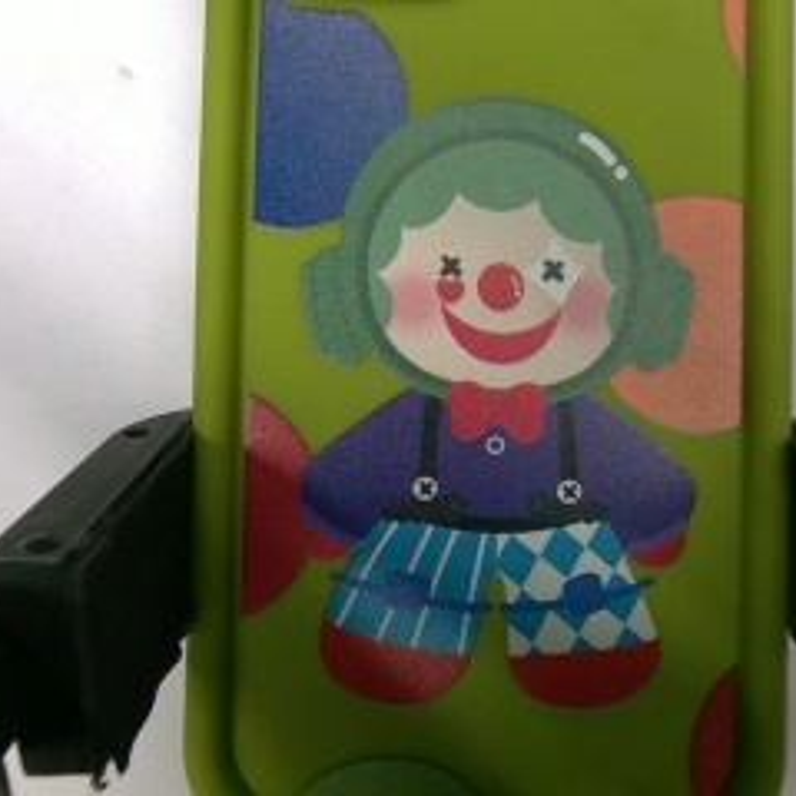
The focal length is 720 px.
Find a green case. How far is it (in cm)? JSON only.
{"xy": [492, 416], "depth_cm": 7.9}
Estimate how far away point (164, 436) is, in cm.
7.8
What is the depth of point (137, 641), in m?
0.069
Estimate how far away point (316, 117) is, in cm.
8.2
